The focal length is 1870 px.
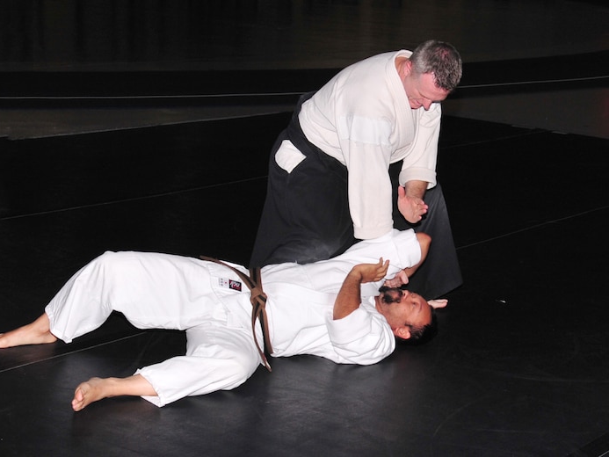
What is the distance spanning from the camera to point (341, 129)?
638 centimetres

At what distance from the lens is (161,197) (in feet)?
33.7

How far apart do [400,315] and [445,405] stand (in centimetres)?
66

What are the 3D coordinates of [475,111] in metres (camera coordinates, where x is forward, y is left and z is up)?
(15.98, -1.46, 1.00)

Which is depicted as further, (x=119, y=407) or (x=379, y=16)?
(x=379, y=16)

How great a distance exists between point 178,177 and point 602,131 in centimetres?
498

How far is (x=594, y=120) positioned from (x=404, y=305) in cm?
928

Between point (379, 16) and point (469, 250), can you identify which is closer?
point (469, 250)

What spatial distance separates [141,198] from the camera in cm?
1019

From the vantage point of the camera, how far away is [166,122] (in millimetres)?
13895

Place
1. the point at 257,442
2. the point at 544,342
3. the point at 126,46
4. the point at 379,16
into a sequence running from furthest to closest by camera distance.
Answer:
the point at 379,16, the point at 126,46, the point at 544,342, the point at 257,442

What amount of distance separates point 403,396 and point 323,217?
1108 mm

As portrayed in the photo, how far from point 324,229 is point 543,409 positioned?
136 centimetres

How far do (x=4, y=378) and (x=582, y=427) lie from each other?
1846 mm

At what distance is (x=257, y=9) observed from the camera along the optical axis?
102 ft

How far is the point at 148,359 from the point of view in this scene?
255 inches

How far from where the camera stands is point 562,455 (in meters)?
5.47

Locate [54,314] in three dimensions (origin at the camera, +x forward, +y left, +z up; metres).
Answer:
(6.38, 0.85, -0.29)

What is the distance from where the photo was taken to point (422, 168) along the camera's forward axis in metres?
7.03

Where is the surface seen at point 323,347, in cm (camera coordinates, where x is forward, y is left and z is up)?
(651, -7, -41)

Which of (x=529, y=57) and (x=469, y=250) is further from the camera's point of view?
(x=529, y=57)

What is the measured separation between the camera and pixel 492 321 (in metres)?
7.42

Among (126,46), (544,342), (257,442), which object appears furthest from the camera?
(126,46)
